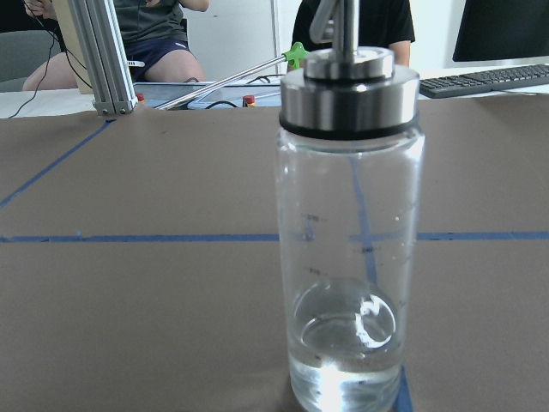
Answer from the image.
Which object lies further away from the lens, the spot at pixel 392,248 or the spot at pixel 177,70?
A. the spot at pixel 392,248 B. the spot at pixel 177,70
B
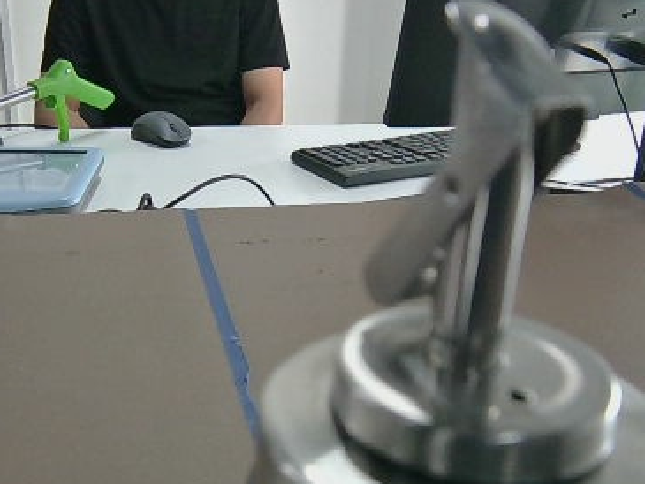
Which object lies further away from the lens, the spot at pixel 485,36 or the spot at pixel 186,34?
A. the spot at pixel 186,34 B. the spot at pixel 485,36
A
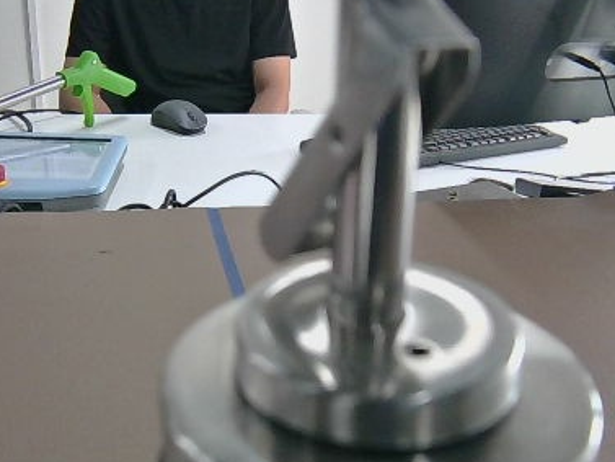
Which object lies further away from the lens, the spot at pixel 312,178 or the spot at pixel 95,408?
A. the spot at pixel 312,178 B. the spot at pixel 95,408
B
